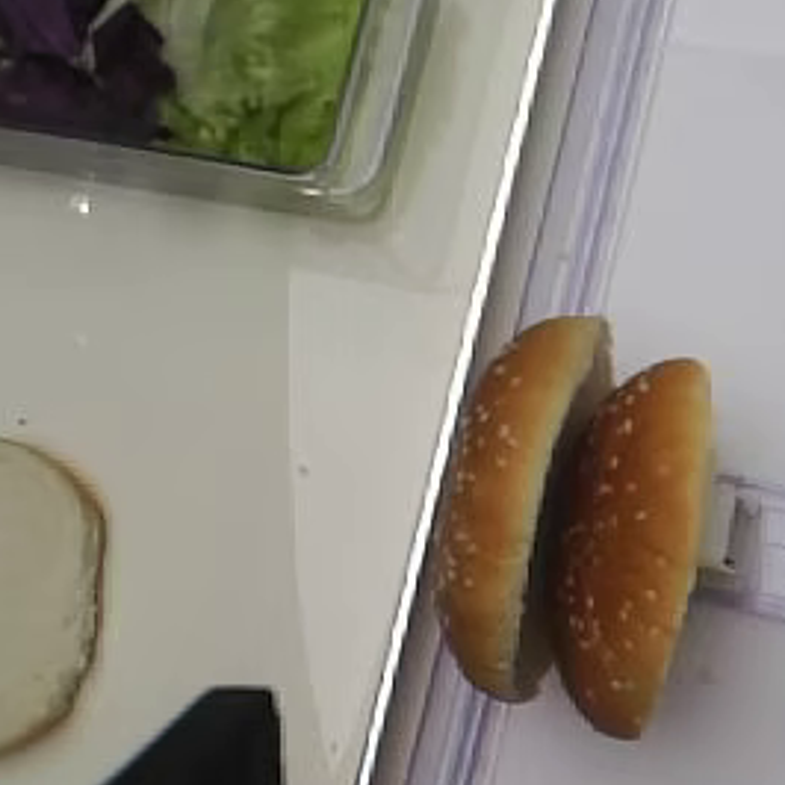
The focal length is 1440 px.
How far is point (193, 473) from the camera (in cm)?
41.6
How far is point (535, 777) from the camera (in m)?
0.381
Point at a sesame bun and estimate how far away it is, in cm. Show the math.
Location: (624, 579)
Endpoints: (597, 727), (659, 363)
Apparent span = sqrt((659 - 597)^2 + (727 - 363)^2) = 369 px
Actual span ≈ 8.3 cm
Depth = focal length * actual span / apparent span = 1440 * 8.3 / 369 = 32.4 cm
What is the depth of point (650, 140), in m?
0.412
